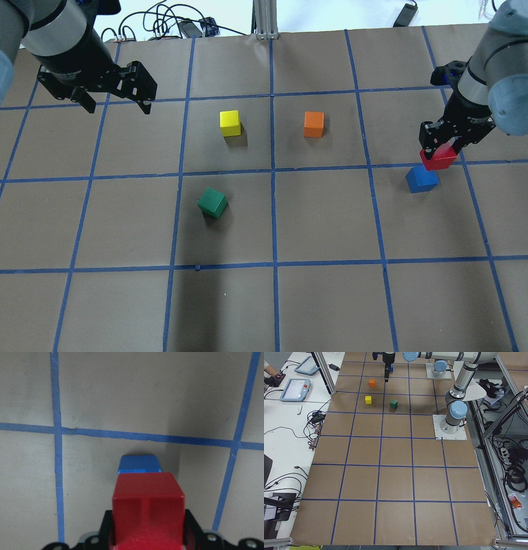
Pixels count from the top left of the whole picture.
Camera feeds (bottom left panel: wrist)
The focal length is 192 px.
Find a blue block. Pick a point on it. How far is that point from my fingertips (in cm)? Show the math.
Where the fingertips would meet: pixel (146, 520), depth ≈ 16.0 cm
Blue block: pixel (139, 464), depth ≈ 22.6 cm
Ahead = object depth − fingertip depth = 22.6 − 16.0 = 6.6 cm
Right of the fingertips ≈ -0.4 cm
Down from the fingertips ≈ -4.2 cm
Distance = √(ahead² + right² + down²) = √(6.6² + (-0.4)² + (-4.2)²) = 7.8 cm
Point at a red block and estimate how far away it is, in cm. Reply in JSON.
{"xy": [148, 508], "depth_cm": 13.1}
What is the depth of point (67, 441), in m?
0.256
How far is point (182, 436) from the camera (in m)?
0.250
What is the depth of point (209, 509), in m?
0.283
